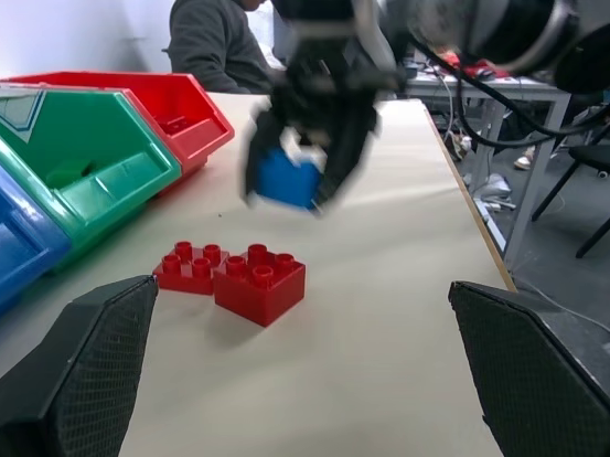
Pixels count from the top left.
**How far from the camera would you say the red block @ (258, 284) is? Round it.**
Around 20 cm

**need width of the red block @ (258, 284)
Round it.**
Around 4 cm

